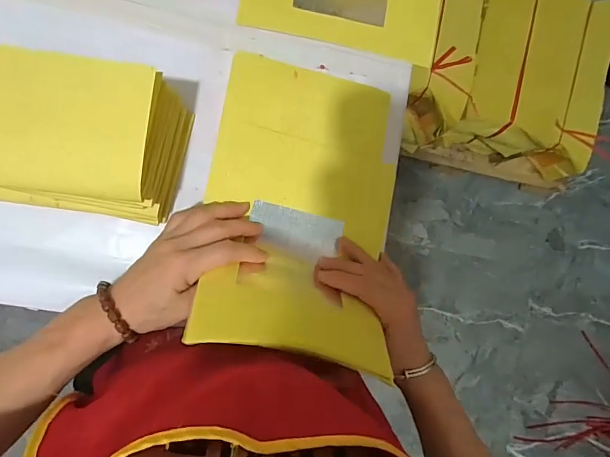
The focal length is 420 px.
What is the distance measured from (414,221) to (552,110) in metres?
0.510

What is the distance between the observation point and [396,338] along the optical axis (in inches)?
13.89

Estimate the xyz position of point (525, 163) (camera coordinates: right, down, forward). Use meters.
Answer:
(0.717, -0.211, 1.364)

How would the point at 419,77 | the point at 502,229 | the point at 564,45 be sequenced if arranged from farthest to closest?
the point at 502,229, the point at 564,45, the point at 419,77

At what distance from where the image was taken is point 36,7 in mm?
434

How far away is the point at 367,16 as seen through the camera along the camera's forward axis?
0.476 meters

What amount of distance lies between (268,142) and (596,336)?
1630 millimetres

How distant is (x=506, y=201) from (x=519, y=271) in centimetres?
25.1

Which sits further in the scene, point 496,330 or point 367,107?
point 496,330

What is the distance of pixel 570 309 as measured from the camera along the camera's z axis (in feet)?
5.002

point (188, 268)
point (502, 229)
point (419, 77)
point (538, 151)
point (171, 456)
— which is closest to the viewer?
point (171, 456)

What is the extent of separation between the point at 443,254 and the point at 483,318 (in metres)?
0.269

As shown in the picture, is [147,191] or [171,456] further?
[147,191]

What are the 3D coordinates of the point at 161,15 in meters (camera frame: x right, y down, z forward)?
(-0.155, -0.230, 0.454)

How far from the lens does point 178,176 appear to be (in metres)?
0.432

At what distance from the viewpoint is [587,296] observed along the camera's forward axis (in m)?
1.535

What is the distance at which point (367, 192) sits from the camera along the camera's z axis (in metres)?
0.419

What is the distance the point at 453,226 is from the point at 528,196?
0.943ft

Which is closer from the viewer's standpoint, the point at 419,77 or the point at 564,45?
the point at 419,77

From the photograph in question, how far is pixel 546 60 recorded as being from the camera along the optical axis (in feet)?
3.853

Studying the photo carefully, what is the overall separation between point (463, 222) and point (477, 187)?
134 millimetres

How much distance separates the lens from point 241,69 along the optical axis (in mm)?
398

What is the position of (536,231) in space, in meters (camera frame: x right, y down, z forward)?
(0.798, 0.011, 1.448)
